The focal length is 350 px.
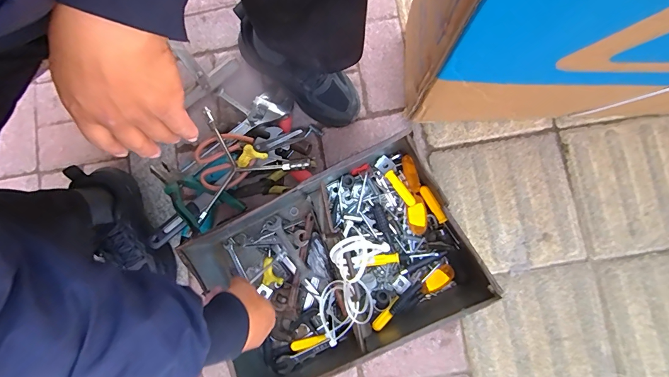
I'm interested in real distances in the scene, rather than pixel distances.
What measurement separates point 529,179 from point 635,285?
0.246 meters

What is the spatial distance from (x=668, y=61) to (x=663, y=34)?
0.079 meters

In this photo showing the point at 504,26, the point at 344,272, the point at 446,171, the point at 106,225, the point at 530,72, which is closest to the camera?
the point at 504,26

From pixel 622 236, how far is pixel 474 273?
28.2 cm

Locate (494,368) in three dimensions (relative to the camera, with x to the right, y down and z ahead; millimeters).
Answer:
(280, 315, 618)

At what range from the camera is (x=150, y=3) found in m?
0.228

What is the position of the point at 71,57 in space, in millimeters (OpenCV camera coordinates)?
(-182, -91, 244)

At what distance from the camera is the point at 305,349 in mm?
620

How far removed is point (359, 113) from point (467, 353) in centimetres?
48.9

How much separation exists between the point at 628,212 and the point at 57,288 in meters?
0.825

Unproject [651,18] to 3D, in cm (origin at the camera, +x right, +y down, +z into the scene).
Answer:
(25.4, -13.6, 28.2)

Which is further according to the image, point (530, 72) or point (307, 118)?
point (307, 118)

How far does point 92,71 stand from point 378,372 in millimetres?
622

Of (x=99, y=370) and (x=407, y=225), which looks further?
(x=407, y=225)

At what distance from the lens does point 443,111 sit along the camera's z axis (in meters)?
0.611

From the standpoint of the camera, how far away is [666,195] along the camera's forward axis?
24.57 inches

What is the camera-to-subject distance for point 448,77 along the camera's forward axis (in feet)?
1.472

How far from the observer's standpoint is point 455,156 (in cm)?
67.7

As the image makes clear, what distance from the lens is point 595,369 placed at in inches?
23.49

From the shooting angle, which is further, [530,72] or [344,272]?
[344,272]

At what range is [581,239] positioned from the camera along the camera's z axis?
0.629 metres

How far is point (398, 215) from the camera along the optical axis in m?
0.641

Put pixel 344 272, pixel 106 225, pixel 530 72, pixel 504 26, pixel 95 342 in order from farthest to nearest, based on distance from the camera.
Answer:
1. pixel 106 225
2. pixel 344 272
3. pixel 530 72
4. pixel 504 26
5. pixel 95 342
